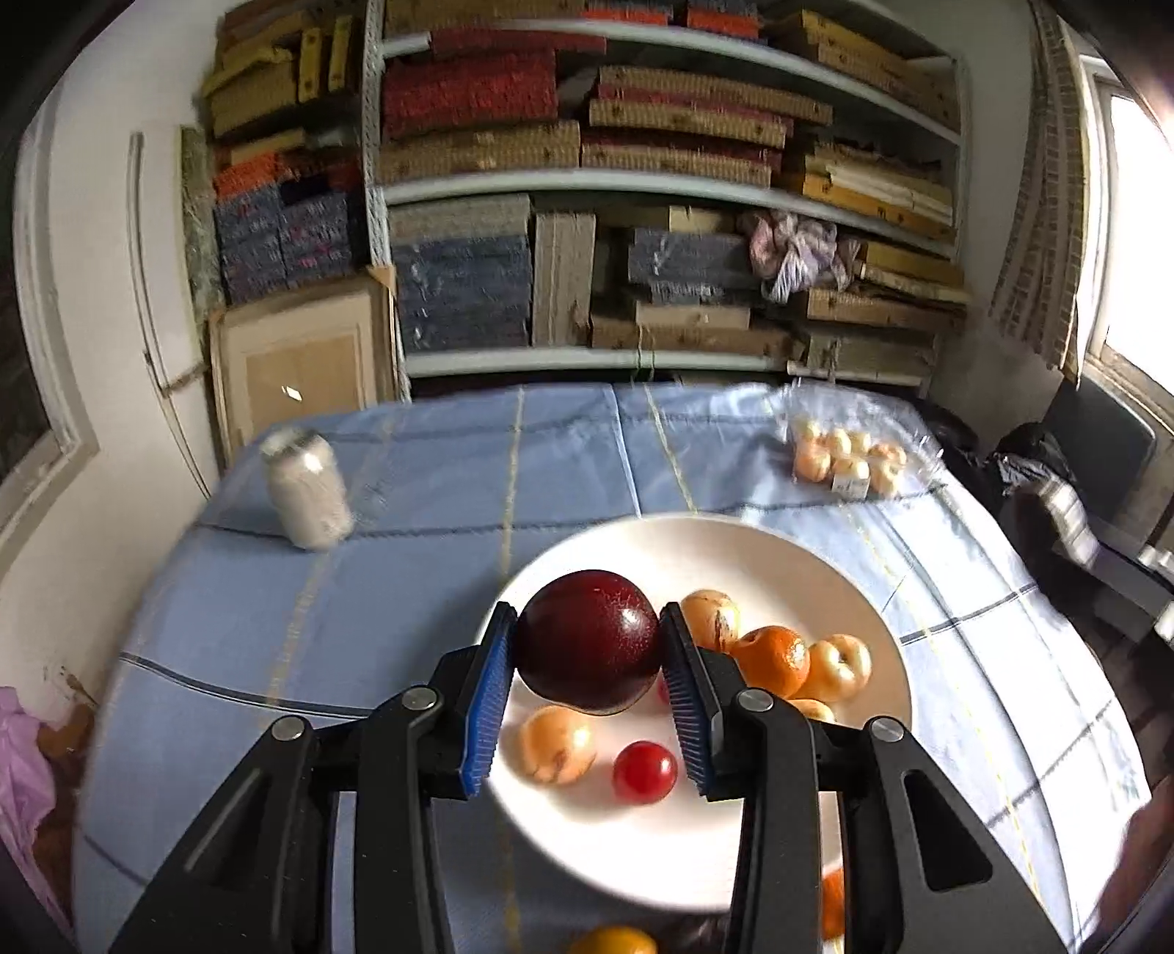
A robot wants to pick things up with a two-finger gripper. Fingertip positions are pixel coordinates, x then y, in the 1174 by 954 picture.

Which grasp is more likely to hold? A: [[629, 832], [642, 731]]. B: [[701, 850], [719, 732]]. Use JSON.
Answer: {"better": "A", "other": "misses"}

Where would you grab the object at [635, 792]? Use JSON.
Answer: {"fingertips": [[625, 841], [648, 724]]}

